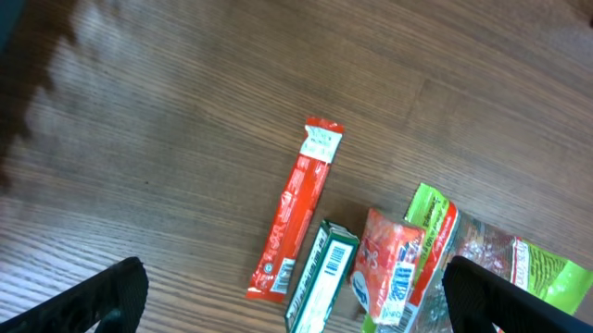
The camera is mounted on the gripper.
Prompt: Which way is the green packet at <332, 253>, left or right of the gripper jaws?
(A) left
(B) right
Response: (B) right

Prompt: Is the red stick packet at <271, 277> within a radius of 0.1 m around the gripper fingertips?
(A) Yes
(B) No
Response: (B) No

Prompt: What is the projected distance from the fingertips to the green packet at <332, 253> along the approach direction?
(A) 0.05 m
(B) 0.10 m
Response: (B) 0.10 m

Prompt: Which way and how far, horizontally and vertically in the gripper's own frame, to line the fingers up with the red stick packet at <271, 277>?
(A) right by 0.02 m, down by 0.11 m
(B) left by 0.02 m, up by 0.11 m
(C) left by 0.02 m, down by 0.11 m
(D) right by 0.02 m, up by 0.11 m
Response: (C) left by 0.02 m, down by 0.11 m

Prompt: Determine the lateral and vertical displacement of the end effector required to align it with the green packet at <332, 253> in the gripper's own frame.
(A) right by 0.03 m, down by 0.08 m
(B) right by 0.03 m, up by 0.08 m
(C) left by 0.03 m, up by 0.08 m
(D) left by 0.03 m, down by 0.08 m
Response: (A) right by 0.03 m, down by 0.08 m

